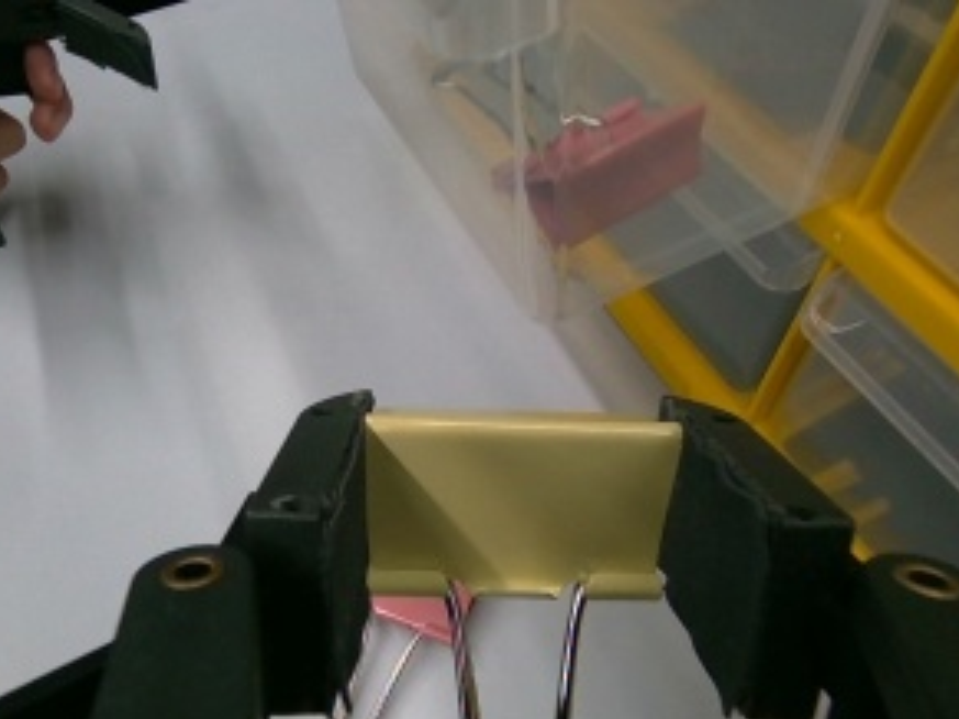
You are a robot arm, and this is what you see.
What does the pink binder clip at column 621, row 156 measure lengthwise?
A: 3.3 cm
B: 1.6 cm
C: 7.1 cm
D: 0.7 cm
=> A
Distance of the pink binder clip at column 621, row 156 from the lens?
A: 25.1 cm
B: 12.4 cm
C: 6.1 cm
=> B
